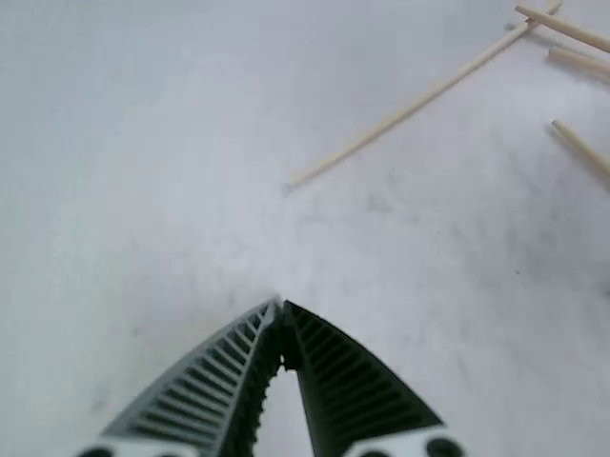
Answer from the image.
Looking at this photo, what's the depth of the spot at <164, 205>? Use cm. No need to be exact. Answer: About 26 cm.
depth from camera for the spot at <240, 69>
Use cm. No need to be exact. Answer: About 30 cm.
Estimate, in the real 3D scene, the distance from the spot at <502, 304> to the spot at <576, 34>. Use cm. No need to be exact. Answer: About 16 cm.
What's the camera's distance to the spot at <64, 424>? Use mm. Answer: About 213 mm.
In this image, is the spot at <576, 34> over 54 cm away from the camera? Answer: No.
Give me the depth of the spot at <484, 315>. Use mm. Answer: About 185 mm.
